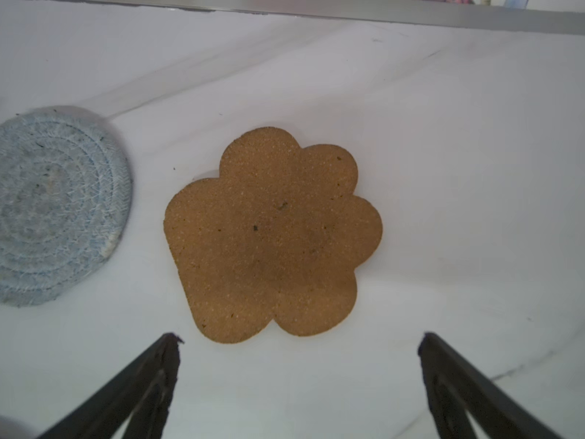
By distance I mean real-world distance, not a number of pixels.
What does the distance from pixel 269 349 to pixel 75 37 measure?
0.23 metres

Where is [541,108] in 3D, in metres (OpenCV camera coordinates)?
(0.167, -0.069, 0.159)

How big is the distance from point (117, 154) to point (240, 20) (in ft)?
0.38

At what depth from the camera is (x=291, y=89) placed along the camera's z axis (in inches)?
6.26

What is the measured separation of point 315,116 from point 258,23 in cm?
7.4

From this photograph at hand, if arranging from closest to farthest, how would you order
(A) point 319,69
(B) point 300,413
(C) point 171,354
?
(C) point 171,354
(B) point 300,413
(A) point 319,69

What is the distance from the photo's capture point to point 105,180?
14.6 centimetres

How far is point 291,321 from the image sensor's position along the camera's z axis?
5.42 inches

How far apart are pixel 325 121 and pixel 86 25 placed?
0.17 meters

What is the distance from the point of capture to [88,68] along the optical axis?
0.529 ft

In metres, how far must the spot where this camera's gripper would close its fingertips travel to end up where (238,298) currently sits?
0.06

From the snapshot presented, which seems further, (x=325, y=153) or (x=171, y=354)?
(x=325, y=153)

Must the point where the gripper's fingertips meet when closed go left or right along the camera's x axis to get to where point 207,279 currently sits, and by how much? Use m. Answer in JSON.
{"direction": "left", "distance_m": 0.051}

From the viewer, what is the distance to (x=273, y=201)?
14.5 cm

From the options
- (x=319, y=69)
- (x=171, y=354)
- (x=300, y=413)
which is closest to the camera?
(x=171, y=354)

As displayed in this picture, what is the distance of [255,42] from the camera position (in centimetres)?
16.3

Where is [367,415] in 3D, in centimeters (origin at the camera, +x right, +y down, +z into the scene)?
(4.1, 10.0, 13.8)

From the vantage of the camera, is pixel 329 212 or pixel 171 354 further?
pixel 329 212

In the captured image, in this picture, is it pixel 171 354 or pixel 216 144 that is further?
pixel 216 144

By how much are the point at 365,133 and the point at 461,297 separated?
0.360 ft

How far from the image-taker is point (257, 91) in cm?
15.9

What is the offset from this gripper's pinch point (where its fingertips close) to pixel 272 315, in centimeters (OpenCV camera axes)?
(-1.4, 0.2, 4.2)

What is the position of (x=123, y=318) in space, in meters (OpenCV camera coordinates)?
(-0.096, 0.053, 0.145)

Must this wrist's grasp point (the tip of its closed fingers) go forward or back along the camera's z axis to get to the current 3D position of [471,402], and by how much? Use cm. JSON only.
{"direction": "back", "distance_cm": 2.8}

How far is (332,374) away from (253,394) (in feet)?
0.15

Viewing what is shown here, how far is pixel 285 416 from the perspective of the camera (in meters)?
0.14

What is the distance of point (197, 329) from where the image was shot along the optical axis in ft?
0.46
